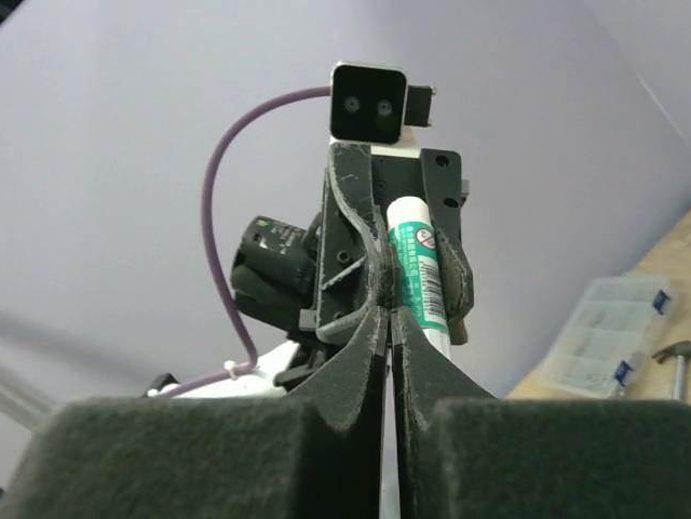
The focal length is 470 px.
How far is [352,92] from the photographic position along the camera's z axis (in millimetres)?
259

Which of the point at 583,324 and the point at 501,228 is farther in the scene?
the point at 501,228

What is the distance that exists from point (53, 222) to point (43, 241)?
0.111 ft

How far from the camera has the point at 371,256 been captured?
15.8 cm

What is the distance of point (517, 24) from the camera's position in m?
0.690

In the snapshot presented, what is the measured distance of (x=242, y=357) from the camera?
2.566 ft

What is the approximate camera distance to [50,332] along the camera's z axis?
770 mm

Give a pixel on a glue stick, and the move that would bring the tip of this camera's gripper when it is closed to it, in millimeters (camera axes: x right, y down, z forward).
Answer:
(419, 270), offset (12, -24, 13)

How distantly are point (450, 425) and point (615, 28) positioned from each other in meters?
0.835

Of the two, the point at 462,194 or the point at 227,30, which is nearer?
the point at 462,194

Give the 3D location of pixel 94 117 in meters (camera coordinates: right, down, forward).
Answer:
(-0.355, -0.202, 0.706)

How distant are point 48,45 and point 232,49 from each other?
0.807 ft

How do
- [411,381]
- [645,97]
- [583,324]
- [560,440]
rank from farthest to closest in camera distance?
1. [645,97]
2. [583,324]
3. [411,381]
4. [560,440]

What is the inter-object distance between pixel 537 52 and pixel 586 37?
0.084 m

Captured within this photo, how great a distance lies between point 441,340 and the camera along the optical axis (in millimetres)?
148

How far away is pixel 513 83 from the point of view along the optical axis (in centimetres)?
70.9

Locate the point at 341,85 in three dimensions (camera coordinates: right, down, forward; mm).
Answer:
(-1, -94, 257)

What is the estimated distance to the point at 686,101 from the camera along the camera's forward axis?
2.174 ft
